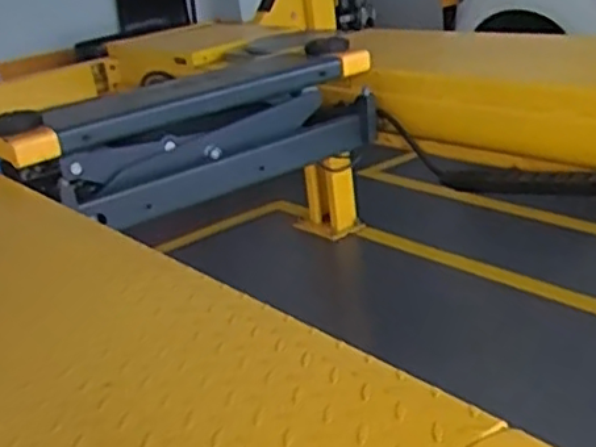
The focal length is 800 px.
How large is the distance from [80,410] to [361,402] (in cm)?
24.4

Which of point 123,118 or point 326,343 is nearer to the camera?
point 326,343

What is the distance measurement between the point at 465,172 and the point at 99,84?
1457 millimetres

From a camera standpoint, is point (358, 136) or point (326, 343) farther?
point (358, 136)

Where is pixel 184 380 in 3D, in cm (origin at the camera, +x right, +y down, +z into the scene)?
(-10.3, 14.3, 72.7)

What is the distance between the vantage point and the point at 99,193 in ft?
5.190

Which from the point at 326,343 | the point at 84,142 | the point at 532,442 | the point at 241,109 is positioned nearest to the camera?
the point at 532,442

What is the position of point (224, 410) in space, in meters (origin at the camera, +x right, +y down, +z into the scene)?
(-0.063, 0.159, 0.682)

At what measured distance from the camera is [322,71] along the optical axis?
1791mm

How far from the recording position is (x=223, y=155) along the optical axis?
1.678m

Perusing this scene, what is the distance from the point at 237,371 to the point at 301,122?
3.728 feet

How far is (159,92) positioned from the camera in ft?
5.398

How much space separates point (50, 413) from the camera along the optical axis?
0.703m

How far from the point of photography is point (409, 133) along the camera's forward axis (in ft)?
5.950

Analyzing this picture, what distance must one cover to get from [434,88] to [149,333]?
3.886 ft

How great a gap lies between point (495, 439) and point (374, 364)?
14.8 cm

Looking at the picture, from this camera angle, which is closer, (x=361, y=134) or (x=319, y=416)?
(x=319, y=416)

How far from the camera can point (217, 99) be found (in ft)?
5.582

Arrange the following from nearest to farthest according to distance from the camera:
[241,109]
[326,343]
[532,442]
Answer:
[532,442] → [326,343] → [241,109]

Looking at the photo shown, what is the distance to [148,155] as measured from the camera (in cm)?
158.7

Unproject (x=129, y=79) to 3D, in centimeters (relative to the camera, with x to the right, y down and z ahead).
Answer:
(-59.0, -50.4, 280.2)

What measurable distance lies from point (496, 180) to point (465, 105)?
22.3 cm

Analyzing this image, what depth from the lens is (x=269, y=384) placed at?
0.716 meters
